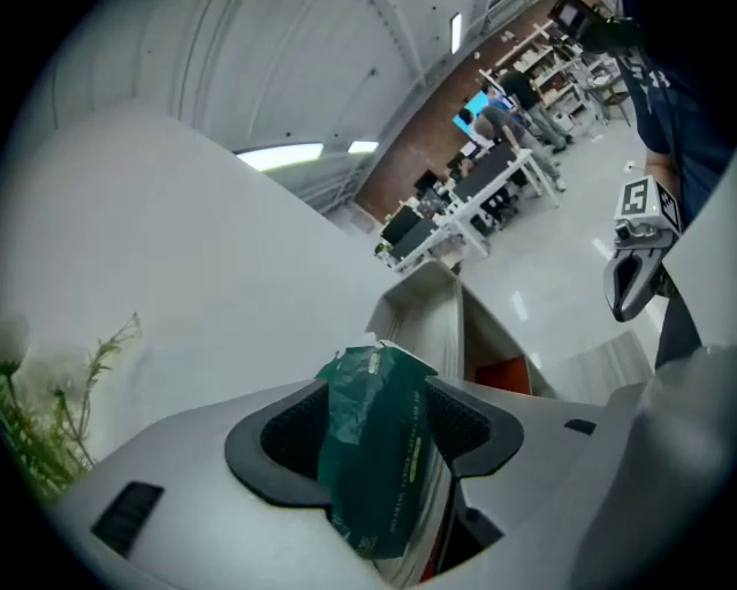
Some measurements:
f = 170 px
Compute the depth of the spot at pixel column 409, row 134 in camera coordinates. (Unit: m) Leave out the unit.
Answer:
3.234
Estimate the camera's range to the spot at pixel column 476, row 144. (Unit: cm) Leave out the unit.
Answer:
263.3
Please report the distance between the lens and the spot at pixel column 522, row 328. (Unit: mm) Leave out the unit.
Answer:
1179
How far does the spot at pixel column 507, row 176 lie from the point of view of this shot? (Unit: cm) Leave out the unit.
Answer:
138.7
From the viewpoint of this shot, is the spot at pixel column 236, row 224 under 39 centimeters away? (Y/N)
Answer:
Y
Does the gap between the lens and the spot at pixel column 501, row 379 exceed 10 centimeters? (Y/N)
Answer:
Y
